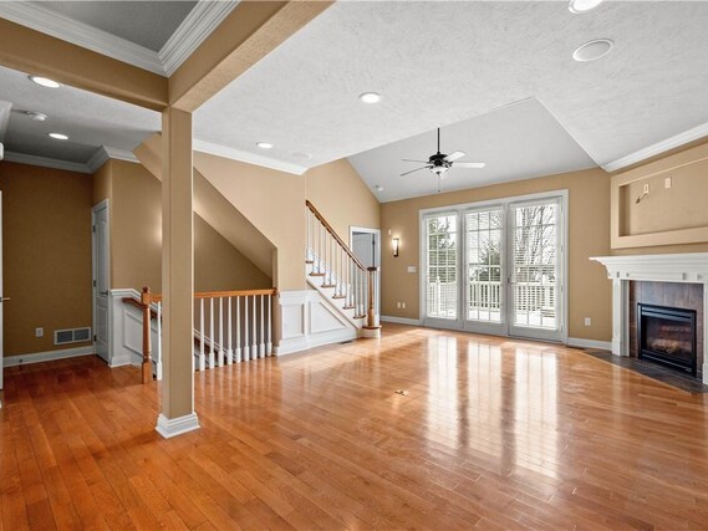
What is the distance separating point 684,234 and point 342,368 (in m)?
4.32

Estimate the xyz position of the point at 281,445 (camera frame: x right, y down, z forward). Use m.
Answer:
(-0.51, 1.29, 2.77)

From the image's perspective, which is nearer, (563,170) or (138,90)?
(138,90)

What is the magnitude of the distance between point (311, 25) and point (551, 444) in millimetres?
3247

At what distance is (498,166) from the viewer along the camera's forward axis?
652 cm

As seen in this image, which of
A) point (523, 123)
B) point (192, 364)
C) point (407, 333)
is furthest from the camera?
point (407, 333)

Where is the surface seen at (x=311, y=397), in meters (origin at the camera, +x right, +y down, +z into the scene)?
(-0.41, 1.29, 3.78)

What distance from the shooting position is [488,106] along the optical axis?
3.48m

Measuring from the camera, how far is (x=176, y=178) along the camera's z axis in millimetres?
3031

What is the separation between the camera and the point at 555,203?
6.28 m

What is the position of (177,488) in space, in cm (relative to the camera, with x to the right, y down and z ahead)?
(-102, 129, 227)

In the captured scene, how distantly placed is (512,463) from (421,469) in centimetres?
60

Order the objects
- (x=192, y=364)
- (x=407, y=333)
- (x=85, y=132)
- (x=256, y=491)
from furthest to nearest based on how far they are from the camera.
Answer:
(x=407, y=333) → (x=85, y=132) → (x=192, y=364) → (x=256, y=491)

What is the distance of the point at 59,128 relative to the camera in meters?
4.23

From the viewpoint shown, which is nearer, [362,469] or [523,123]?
[362,469]

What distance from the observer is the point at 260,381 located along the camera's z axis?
4.32 meters

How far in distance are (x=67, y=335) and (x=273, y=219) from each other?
3.28 meters

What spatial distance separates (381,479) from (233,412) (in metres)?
1.64

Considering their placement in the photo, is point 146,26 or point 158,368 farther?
point 158,368

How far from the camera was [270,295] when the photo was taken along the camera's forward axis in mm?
5602

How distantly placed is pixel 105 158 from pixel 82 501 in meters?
4.36

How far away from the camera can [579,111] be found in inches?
144

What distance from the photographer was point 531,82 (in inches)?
120
